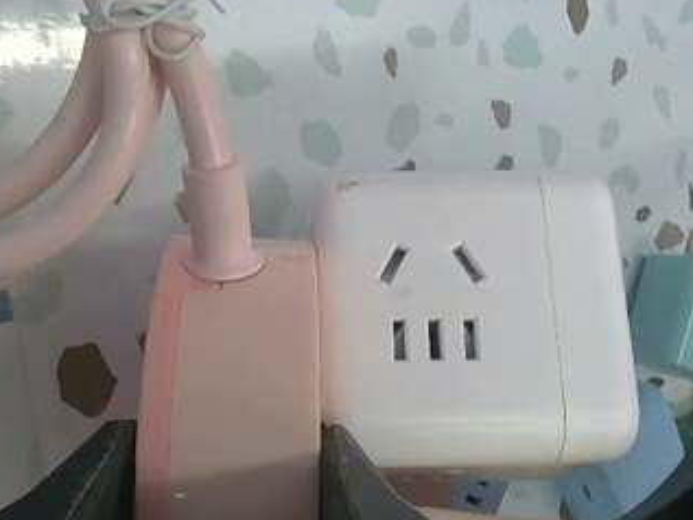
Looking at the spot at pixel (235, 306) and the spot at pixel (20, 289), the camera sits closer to the spot at pixel (235, 306).
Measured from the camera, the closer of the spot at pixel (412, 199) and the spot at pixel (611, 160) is the spot at pixel (412, 199).
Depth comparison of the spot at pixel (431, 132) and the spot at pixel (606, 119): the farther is the spot at pixel (606, 119).
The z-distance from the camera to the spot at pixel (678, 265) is thirteen inches.
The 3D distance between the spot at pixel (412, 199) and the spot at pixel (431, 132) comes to five inches.
